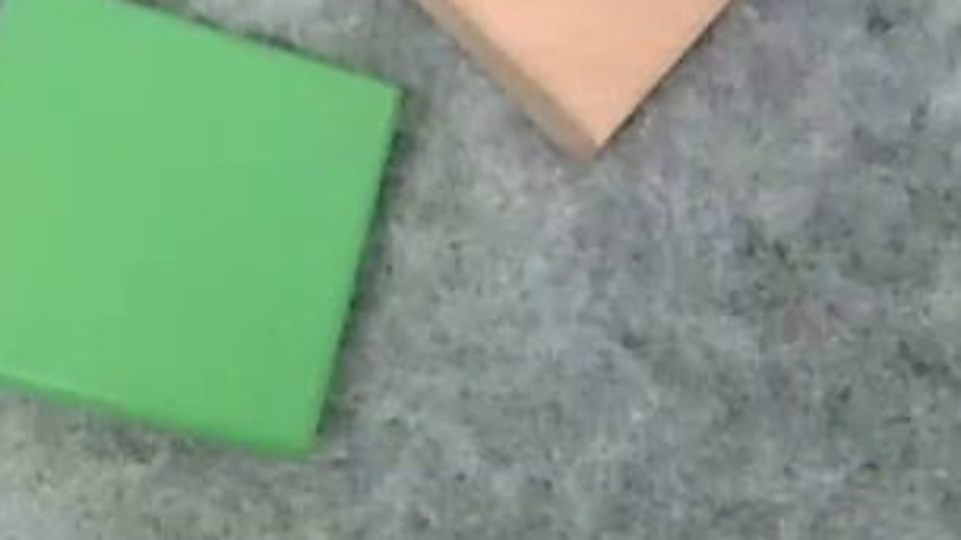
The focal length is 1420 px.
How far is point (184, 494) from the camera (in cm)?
12.8
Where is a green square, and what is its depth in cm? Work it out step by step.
Location: (162, 194)
Edges: (104, 407), (203, 28)
Apparent span = √((203 − 104)² + (407 − 28)²) = 392 px
Actual span ≈ 3.4 cm
Depth = focal length × actual span / apparent span = 1420 × 3.4 / 392 = 12.3 cm
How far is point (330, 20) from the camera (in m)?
0.13
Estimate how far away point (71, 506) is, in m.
0.13
